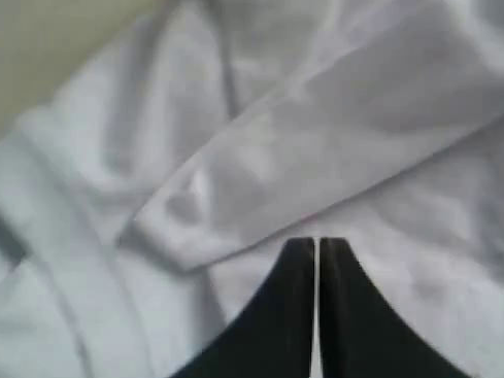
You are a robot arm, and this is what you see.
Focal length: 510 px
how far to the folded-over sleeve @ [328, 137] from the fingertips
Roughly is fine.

Approximately 3 in.

